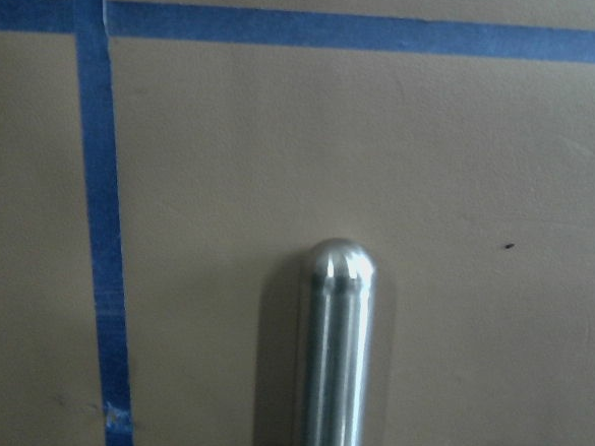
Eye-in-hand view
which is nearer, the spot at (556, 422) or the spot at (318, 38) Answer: spot at (318, 38)
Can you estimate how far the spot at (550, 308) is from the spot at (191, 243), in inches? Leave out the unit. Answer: 5.2
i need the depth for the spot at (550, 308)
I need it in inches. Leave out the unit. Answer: 6.9
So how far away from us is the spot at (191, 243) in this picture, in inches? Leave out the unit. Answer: 6.2
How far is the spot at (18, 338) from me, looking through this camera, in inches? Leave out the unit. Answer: 6.3
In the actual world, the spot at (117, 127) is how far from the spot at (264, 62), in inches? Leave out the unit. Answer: 1.9
